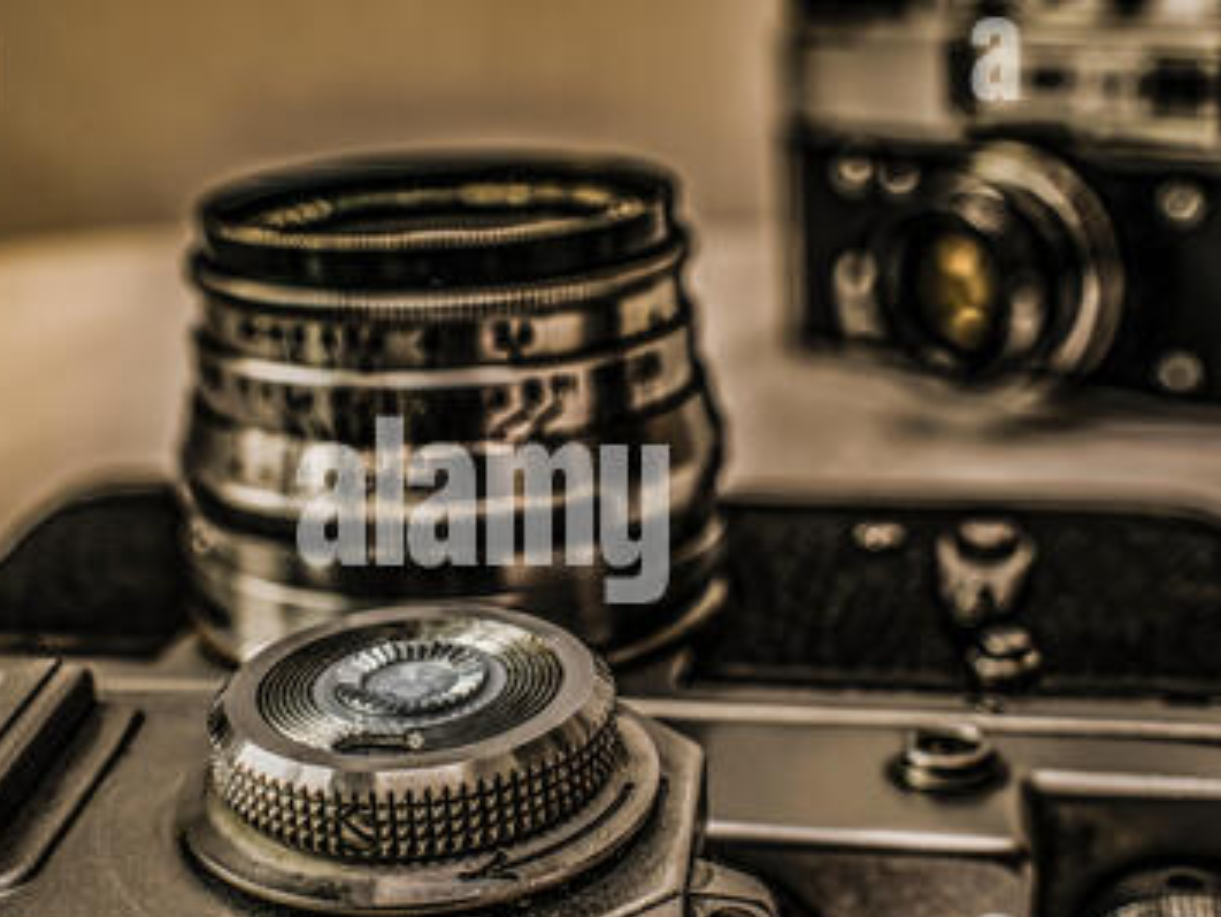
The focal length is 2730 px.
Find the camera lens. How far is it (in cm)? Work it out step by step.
Pixel: (453, 377)
Endpoints: (198, 384), (715, 411)
Span in the image = sqrt((715 - 198)**2 + (411 - 384)**2) = 518 px
Actual span ~ 4.8 cm
Distance = focal length * actual span / span in the image = 2730 * 4.8 / 518 = 25.3 cm
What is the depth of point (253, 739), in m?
0.214
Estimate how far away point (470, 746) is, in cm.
21.0
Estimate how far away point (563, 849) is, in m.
0.210
